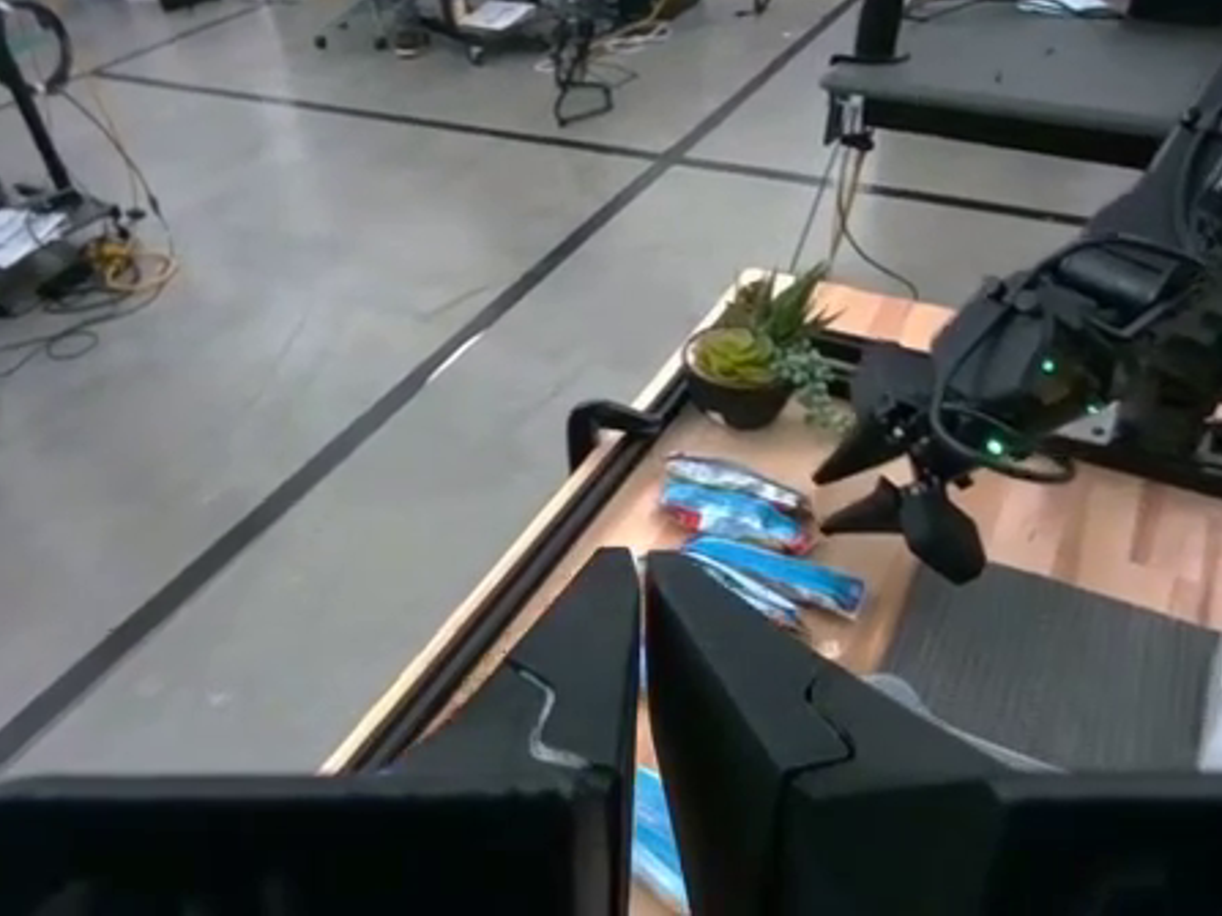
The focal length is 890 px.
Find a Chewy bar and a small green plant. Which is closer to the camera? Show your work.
Chewy bar: pixel (813, 586), depth ~ 61.3 cm
Small green plant: pixel (734, 354), depth ~ 73.9 cm
Compare the depths: 61.3 < 73.9
Answer: Chewy bar
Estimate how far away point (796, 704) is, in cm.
6.7
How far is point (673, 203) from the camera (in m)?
2.928
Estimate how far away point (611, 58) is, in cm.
408.5
